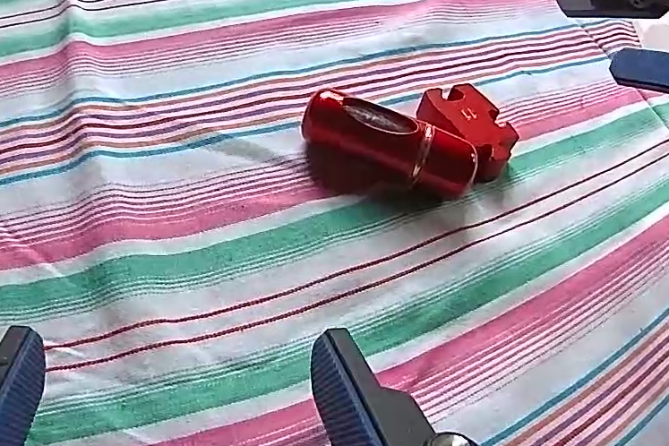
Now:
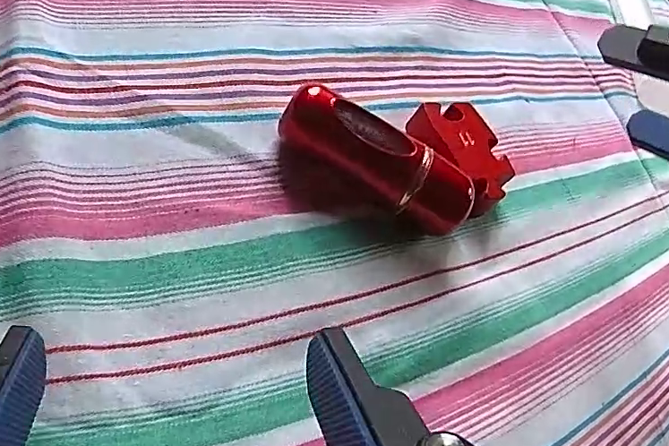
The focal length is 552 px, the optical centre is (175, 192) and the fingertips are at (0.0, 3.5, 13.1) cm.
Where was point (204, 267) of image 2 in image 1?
[253, 249]
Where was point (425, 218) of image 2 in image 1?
[439, 185]
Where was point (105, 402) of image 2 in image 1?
[182, 363]
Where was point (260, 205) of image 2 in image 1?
[294, 195]
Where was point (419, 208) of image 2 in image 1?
[431, 177]
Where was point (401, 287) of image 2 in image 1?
[426, 246]
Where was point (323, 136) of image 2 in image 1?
[338, 130]
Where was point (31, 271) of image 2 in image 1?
[111, 268]
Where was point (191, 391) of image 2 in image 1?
[253, 348]
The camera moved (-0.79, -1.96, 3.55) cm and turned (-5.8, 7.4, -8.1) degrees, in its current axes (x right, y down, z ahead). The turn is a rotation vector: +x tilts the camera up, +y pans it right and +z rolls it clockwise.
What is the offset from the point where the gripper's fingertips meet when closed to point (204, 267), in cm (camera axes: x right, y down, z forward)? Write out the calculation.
Same point in image 1: (253, 249)
Lens distortion: small
With the camera's turn undone = (253, 249) rotated by (5.8, -7.4, 8.1) degrees = (176, 198)
Shift in y = 198 - 267 = -69 px
Pixels from centre = 198 - 192 = 6 px
Depth = (focal length · move down - pixels from centre · move ahead) / shift = (552 · (-1.96) - 6 · 3.55) / (-69) = (-1081.92 - 21.3) / (-69) = -1103.22 / (-69) = 16.0 cm
Right of the camera = (x - centre x) · depth / focal length = (204 - 175) · 16.0 / 552 = 0.8 cm
Down from the camera = (y - centre y) · depth / focal length = (267 - 192) · 16.0 / 552 = 2.2 cm
From the fingertips = (right, down, depth) - fingertips = (0.8, 2.2, 16.0) - (0.0, 3.5, 13.1) = (0.8, -1.3, 2.9) cm
Would closing now pinch that exact spot? no
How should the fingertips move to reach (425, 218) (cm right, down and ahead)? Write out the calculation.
Same point in image 1: (439, 185)
Lens distortion: noticeable, but triangulation still works here
With the camera's turn undone = (439, 185) rotated by (5.8, -7.4, 8.1) degrees = (359, 161)
Shift in x = 359 - 425 = -66 px
Pixels from centre = 359 - 175 = 184 px
Depth = (focal length · move right - pixels from centre · move ahead) / shift = (552 · (-0.79) - 184 · 3.55) / (-66) = (-436.08 - 653.2) / (-66) = -1089.28 / (-66) = 16.5 cm
Right of the camera ≈ 8.1 cm
Down from the camera ≈ 0.9 cm
From the fingertips = (right, down, depth) - fingertips = (8.1, 0.9, 16.5) - (0.0, 3.5, 13.1) = (8.1, -2.6, 3.4) cm
Would closing now pinch that exact spot? no
